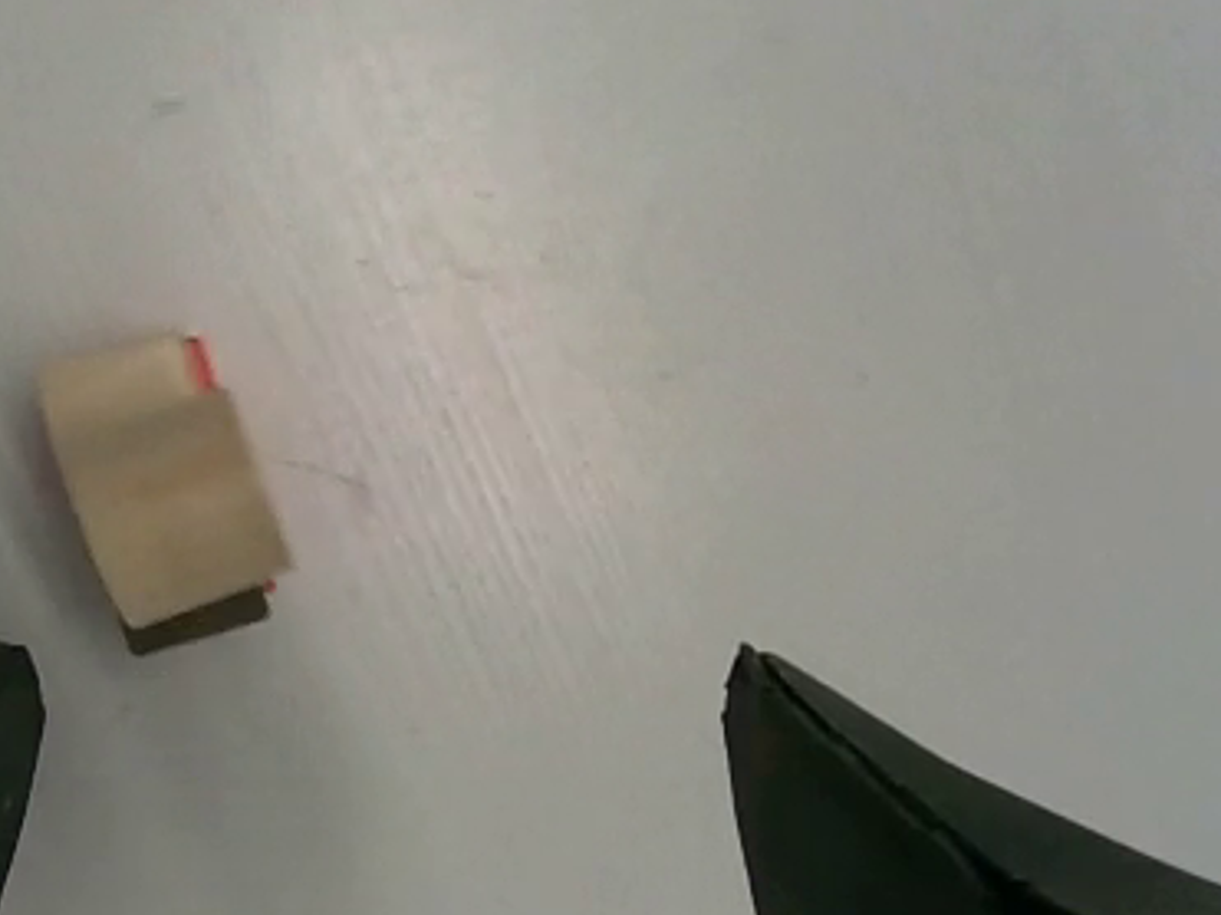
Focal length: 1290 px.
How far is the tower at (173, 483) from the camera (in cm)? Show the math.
Actual size: about 3.3 cm
Edges: (77, 518), (254, 455)
Apparent size = sqrt((254 - 77)^2 + (518 - 455)^2) = 188 px
Depth = focal length * actual size / apparent size = 1290 * 3.3 / 188 = 22.6 cm
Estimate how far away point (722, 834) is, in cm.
35.1
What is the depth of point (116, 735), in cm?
31.9
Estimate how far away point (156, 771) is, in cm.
32.1
